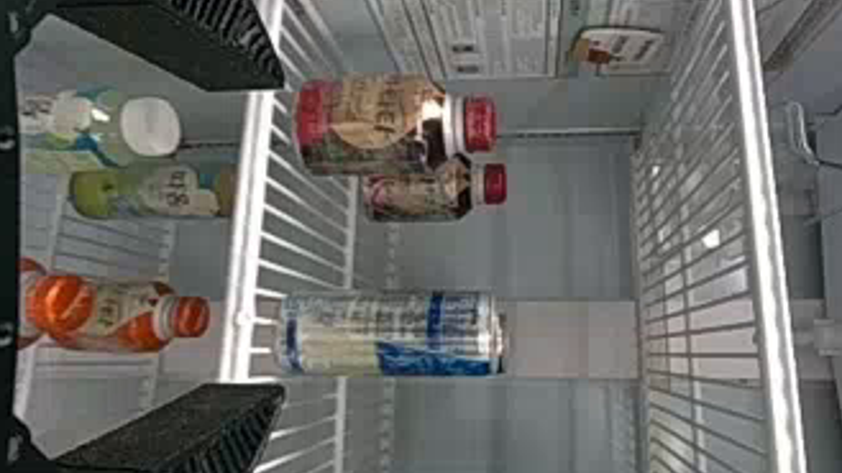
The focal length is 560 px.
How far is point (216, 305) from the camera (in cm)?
63.2
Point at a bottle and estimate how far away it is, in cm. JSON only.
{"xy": [380, 124], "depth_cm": 35.0}
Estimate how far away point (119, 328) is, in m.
0.485
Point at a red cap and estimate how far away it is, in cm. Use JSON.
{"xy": [482, 116], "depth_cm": 35.6}
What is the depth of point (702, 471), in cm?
39.8
